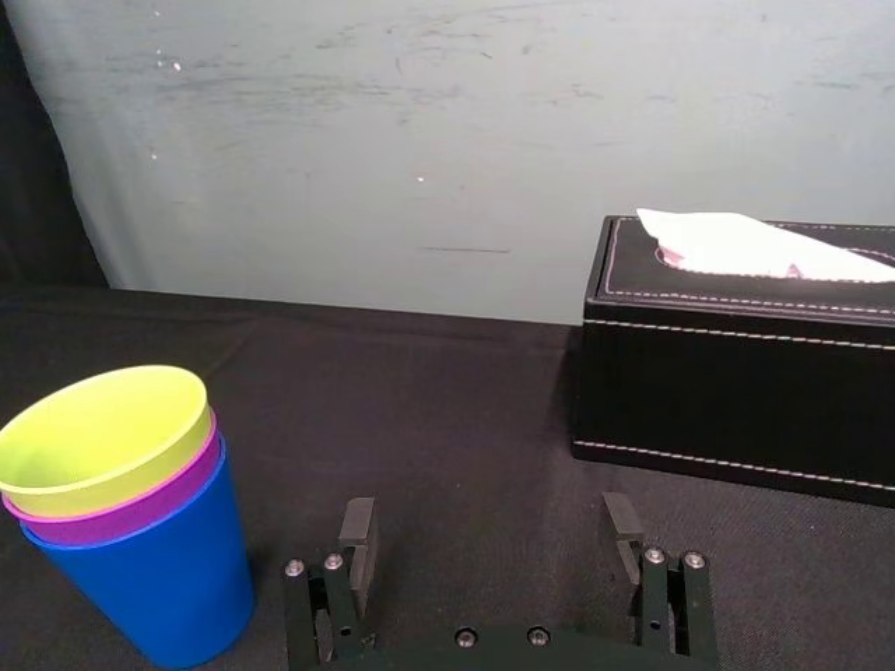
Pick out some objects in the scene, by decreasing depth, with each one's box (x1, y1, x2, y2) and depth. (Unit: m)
white tissue: [638, 208, 895, 282], 0.272 m
black leather tissue box: [573, 217, 895, 507], 0.240 m
yellow plastic cup: [0, 365, 211, 517], 0.201 m
blue plastic cup: [22, 439, 255, 668], 0.183 m
pink plastic cup: [3, 414, 221, 545], 0.166 m

